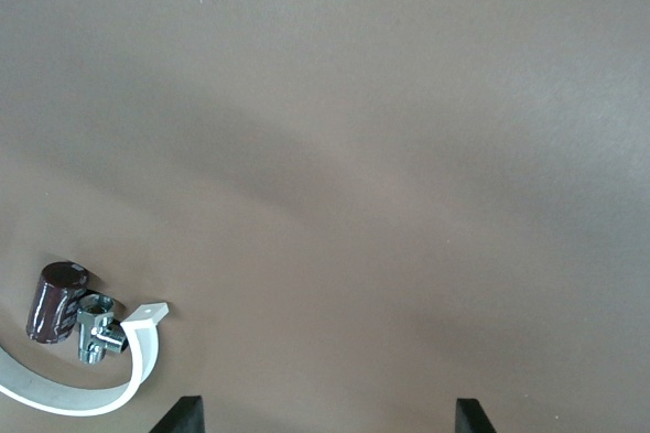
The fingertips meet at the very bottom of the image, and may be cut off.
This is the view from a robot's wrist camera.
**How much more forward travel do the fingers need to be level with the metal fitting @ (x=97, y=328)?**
6.2 inches

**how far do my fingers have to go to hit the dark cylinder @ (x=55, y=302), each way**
left: 8.1 inches; up: 0.8 inches; forward: 5.6 inches

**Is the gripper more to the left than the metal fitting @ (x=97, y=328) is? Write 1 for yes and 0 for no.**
0

